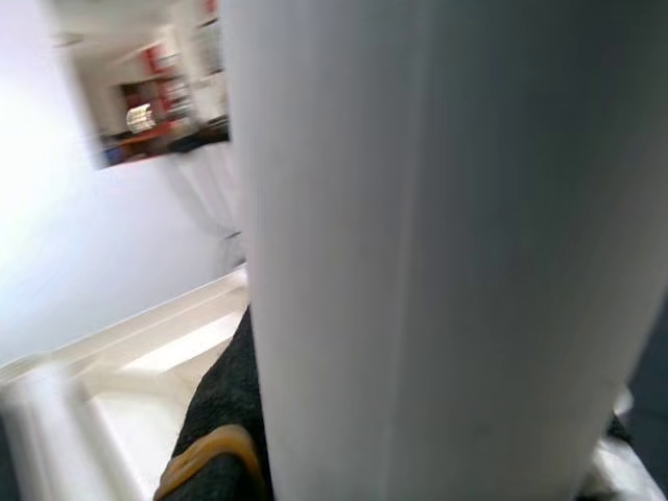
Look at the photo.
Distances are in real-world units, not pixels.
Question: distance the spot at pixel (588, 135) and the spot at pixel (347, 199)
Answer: around 0.025 metres

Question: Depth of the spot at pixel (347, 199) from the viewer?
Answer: around 0.046 metres

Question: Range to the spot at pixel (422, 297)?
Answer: around 0.048 metres

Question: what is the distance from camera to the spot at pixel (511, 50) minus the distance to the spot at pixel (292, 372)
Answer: around -0.023 metres

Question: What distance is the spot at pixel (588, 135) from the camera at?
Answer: around 0.041 metres

